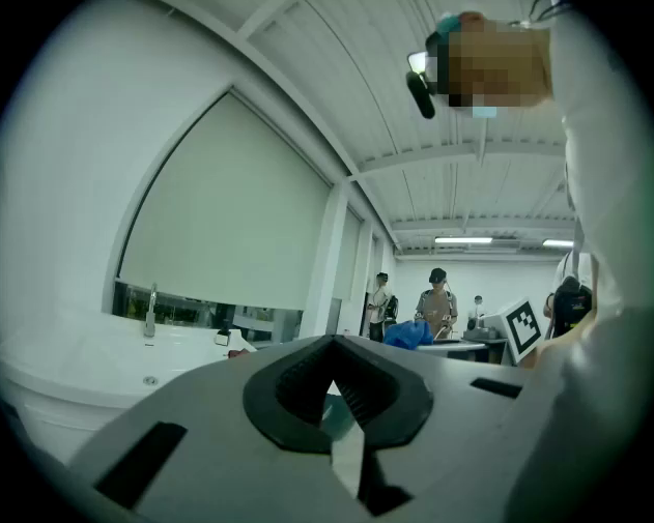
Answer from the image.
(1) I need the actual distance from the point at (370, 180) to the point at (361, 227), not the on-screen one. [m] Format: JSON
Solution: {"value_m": 0.85}
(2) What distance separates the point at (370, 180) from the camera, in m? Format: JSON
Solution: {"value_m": 2.19}
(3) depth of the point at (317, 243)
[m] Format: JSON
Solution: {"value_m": 1.77}
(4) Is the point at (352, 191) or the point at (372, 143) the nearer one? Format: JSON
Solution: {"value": "point at (372, 143)"}
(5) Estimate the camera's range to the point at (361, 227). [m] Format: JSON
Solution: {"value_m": 2.78}
